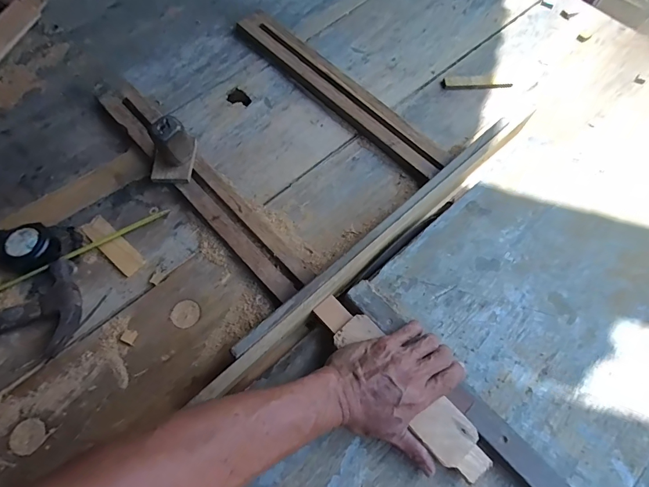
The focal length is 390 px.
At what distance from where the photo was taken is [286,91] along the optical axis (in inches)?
25.06

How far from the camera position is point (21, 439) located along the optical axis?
41.8 centimetres

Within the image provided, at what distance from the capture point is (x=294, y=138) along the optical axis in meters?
0.597

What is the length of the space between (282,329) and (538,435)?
0.299m

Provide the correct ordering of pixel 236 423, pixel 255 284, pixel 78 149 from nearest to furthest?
pixel 236 423
pixel 255 284
pixel 78 149

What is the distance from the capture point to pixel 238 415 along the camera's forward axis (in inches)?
11.44

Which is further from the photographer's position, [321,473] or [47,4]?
[47,4]

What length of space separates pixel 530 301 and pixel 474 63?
0.440 meters

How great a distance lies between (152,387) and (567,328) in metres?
0.496

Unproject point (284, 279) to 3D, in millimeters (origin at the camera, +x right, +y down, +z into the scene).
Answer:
(-49, 45, 479)

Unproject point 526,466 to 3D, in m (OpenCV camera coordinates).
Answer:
(0.198, 0.219, 0.379)

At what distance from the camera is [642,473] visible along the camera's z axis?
15.90 inches

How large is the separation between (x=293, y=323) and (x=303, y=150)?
0.915ft

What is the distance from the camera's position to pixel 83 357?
0.447m

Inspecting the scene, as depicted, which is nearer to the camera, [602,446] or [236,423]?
[236,423]

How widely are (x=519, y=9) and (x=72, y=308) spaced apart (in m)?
0.920

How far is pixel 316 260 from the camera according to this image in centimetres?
50.6

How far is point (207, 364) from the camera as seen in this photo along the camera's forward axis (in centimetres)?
45.0

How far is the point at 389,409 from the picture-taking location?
36.7 centimetres

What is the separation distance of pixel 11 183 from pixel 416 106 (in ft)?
2.030

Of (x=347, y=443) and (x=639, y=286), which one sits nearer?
(x=347, y=443)

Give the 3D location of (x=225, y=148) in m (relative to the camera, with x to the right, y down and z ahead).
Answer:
(-0.151, -0.145, 0.586)

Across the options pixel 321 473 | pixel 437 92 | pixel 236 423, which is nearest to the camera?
pixel 236 423
